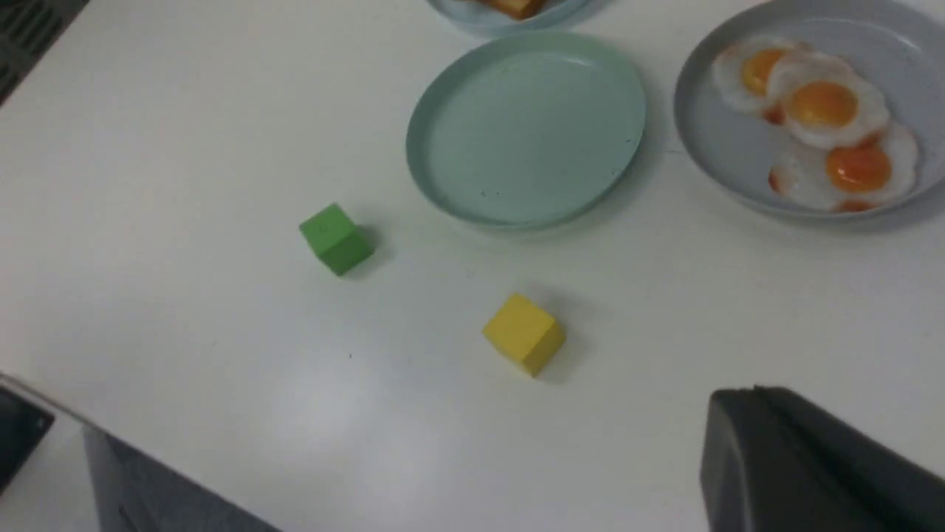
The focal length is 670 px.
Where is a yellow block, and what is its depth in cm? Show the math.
Position in the image: (523, 331)
Opposite edges: (498, 311), (552, 356)
Size in the image = √((552 - 498)² + (356 - 311)²) = 70 px
True size ≈ 4.6 cm
Depth = focal length × true size / size in the image = 670 × 4.6 / 70 = 44.0 cm
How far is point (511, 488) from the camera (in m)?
0.413
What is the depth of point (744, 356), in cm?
41.2
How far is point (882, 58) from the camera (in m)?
0.472
